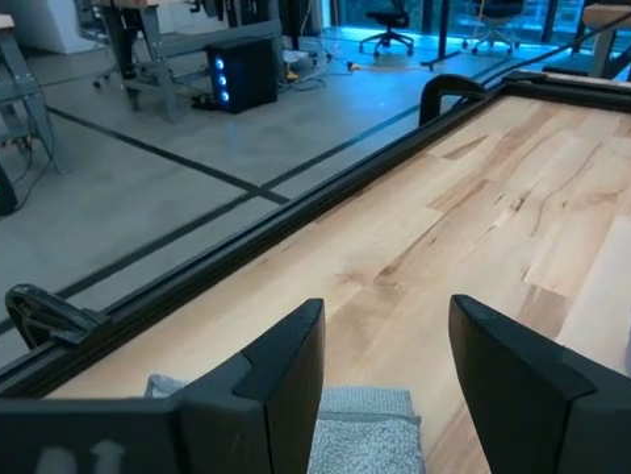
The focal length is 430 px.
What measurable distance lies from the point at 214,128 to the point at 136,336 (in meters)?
3.04

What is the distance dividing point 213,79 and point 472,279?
3.33 metres

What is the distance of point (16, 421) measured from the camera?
37 millimetres

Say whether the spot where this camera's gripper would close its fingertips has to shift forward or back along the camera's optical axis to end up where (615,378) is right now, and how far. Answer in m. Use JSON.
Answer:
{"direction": "back", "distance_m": 0.049}

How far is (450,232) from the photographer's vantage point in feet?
1.23

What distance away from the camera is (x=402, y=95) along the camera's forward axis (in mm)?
3563

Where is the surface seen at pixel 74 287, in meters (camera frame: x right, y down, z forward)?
(-0.937, 0.198, 1.720)

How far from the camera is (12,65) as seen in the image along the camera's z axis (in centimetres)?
232.4

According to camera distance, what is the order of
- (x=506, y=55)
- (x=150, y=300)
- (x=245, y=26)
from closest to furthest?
(x=150, y=300)
(x=245, y=26)
(x=506, y=55)

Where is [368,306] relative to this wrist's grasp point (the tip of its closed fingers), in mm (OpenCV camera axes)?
(21, 29, 195)

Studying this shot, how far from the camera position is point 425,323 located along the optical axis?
28.5 centimetres

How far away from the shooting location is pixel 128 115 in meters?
3.55

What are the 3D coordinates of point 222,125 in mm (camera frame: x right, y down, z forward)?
(-674, -817, 3192)

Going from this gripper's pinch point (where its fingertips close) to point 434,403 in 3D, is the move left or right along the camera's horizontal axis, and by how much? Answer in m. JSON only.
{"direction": "right", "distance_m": 0.049}

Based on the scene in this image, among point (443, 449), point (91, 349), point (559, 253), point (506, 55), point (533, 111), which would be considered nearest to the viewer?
point (443, 449)

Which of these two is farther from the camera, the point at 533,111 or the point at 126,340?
the point at 533,111

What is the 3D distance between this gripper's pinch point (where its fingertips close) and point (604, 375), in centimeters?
5.4

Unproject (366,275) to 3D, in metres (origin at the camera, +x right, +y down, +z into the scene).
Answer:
(0.040, 0.030, 0.333)

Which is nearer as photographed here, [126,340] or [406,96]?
[126,340]

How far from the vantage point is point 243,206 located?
2151mm

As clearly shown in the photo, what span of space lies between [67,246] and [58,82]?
3503mm

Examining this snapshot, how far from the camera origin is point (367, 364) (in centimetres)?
26.0

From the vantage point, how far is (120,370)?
0.27 m

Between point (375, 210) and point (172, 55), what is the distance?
321.0 cm

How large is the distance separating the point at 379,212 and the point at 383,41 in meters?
4.95

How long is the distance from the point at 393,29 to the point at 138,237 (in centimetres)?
414.9

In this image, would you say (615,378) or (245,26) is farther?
(245,26)
